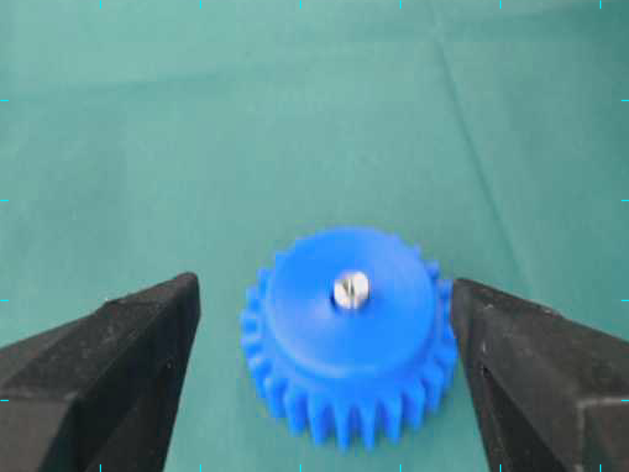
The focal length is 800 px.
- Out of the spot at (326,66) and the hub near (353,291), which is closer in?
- The hub near (353,291)
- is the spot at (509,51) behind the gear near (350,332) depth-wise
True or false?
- True
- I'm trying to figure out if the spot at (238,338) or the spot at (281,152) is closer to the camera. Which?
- The spot at (238,338)
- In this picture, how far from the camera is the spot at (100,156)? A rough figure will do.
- Approx. 375 millimetres
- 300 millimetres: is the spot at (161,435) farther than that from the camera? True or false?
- False
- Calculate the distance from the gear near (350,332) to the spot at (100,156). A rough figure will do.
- Approx. 170 millimetres
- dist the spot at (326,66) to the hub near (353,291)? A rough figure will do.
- Approx. 163 millimetres
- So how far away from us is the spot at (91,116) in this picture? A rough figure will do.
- Approx. 390 millimetres
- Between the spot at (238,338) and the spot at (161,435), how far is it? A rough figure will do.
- Approx. 180 millimetres
